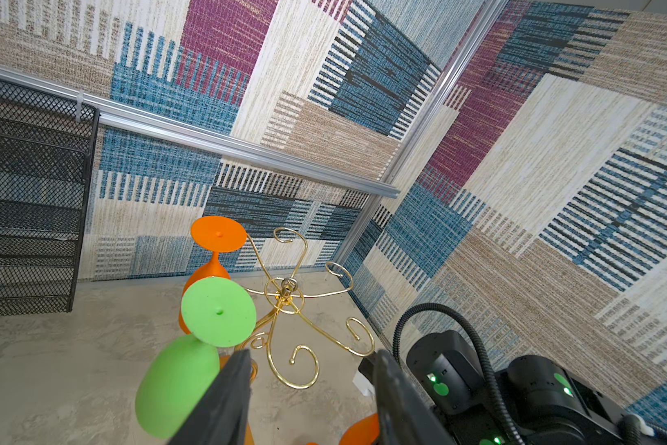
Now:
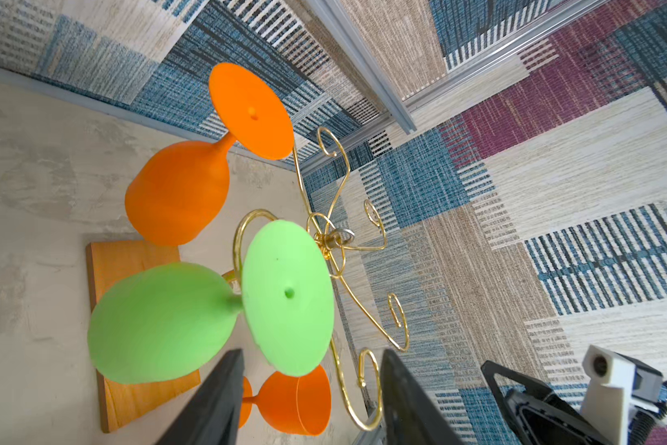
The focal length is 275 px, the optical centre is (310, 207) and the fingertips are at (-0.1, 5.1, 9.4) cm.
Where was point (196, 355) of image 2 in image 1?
[198, 384]
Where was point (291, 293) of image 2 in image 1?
[221, 312]
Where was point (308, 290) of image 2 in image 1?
[233, 307]
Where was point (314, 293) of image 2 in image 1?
[238, 308]
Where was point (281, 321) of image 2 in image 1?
[220, 326]
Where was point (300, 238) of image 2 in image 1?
[223, 282]
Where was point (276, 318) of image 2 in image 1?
[213, 327]
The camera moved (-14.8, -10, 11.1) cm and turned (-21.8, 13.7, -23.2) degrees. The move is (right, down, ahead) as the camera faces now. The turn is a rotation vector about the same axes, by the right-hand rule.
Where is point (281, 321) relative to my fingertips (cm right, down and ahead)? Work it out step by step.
Same point in image 1: (220, 326)
Lens distortion: small
Without the rotation = (220, 326) rotated by (21.8, -13.7, 23.2) degrees = (127, 164)
Parallax in y = 164 - 321 = -157 px
Pixels from centre = 164 - 207 = -43 px
Depth = (focal length * move down - pixels from centre * move ahead) / parallax = (275 * (-10) - (-43) * 11.1) / (-157) = (-2750 - (-477.3)) / (-157) = -2272.7 / (-157) = 14.5 cm
Right of the camera: about -1.5 cm
Down from the camera: about 5.6 cm
Offset = (right, down, depth) - fingertips = (-1.5, 5.6, 14.5) - (-0.1, 5.1, 9.4) = (-1.4, 0.5, 5.1) cm
Between the fingers? no
